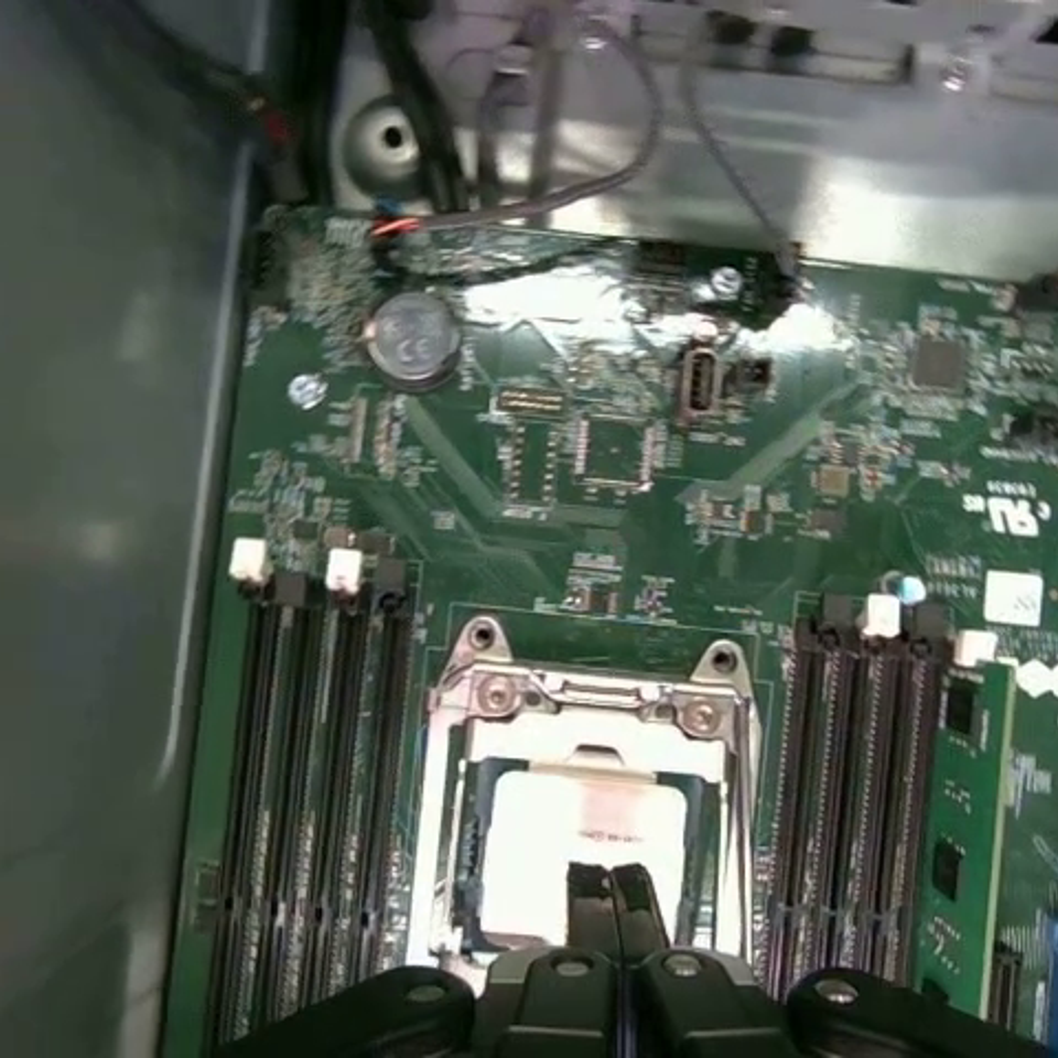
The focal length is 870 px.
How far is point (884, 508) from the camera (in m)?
0.203
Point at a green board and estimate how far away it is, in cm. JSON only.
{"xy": [547, 494], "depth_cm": 20.2}
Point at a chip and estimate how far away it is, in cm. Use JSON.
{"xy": [940, 358], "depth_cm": 20.5}
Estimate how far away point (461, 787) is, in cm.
19.5
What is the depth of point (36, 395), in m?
0.131
